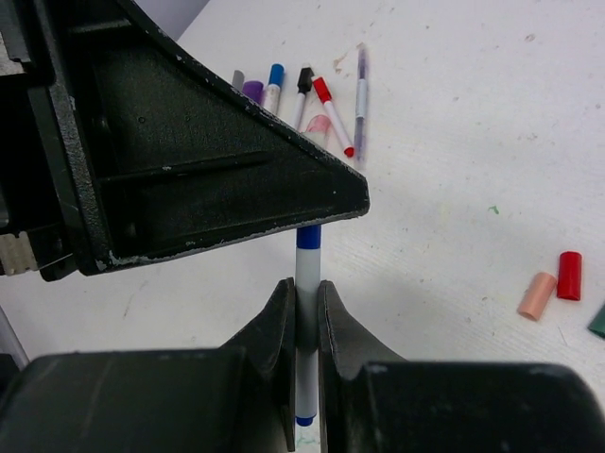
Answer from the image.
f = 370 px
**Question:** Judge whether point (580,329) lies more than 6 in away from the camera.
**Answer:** Yep.

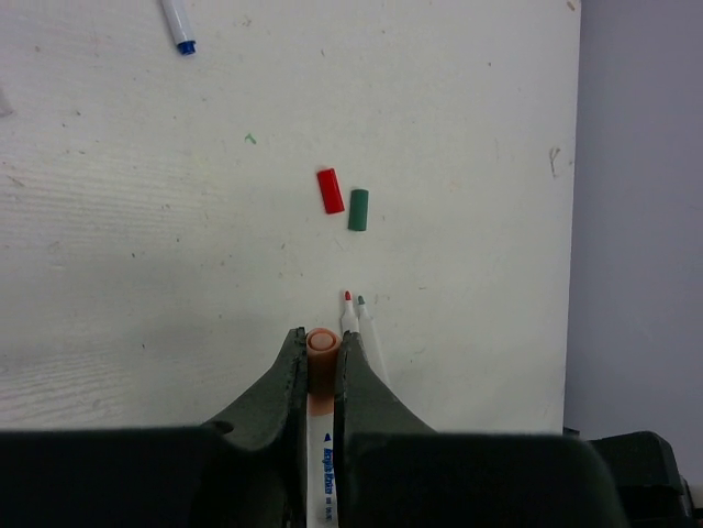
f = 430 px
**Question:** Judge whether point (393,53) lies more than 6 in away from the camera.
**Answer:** Yep.

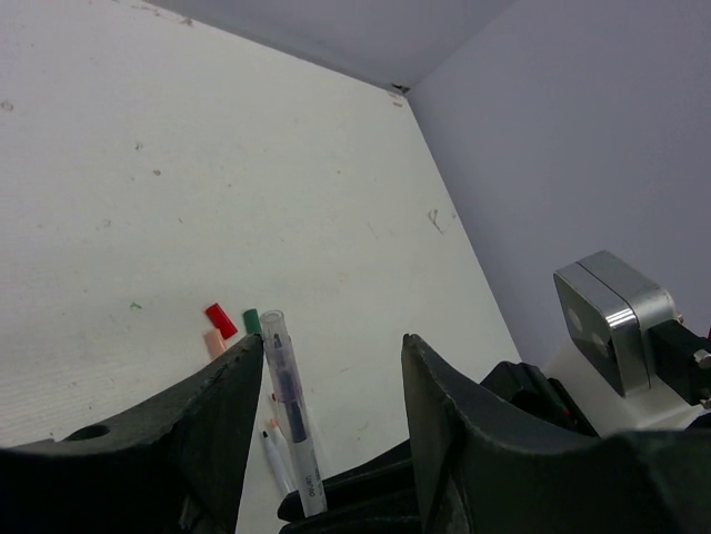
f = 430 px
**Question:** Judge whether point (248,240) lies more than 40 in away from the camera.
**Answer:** Nope.

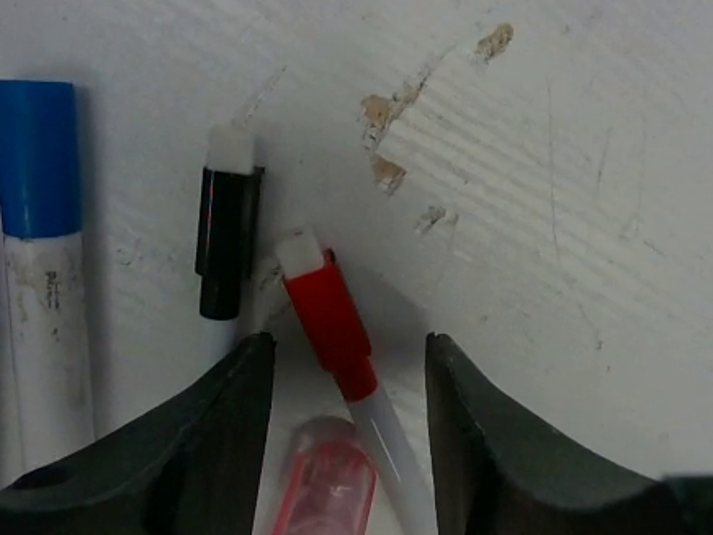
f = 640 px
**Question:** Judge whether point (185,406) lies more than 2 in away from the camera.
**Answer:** Yep.

